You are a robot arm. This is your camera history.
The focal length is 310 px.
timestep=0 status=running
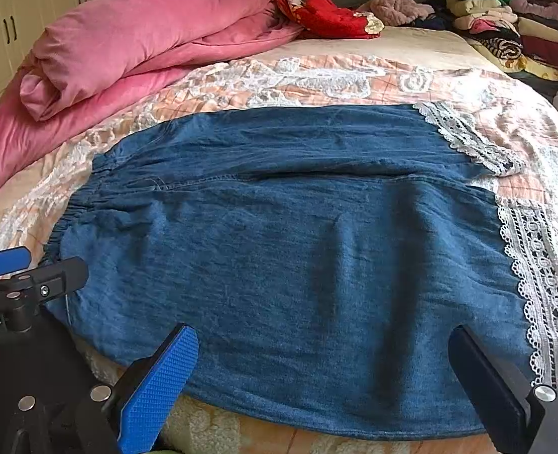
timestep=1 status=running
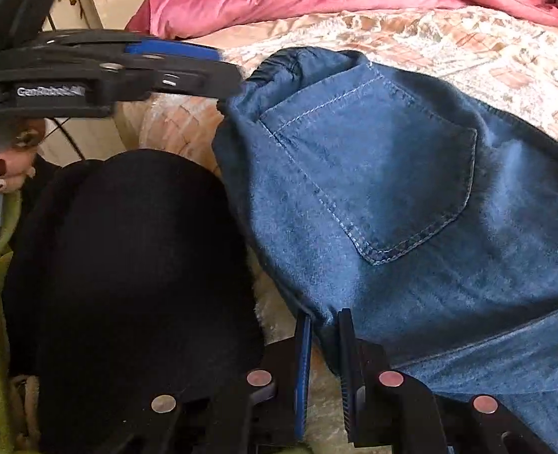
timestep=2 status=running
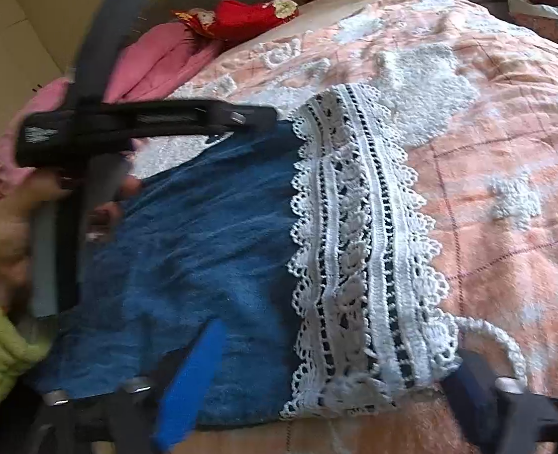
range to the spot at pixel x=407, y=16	39.3 cm.
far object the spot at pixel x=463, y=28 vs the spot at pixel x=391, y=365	The spot at pixel x=463, y=28.
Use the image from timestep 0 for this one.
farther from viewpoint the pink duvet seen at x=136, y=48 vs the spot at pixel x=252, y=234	The pink duvet seen at x=136, y=48.
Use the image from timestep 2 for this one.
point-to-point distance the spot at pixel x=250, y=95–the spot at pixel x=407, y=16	29.6 cm.
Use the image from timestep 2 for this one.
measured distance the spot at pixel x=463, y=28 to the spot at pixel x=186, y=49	111.3 cm.
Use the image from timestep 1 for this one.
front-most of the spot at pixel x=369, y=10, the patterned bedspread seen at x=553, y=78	The patterned bedspread seen at x=553, y=78.
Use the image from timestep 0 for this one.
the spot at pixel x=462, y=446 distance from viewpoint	13.2 cm.
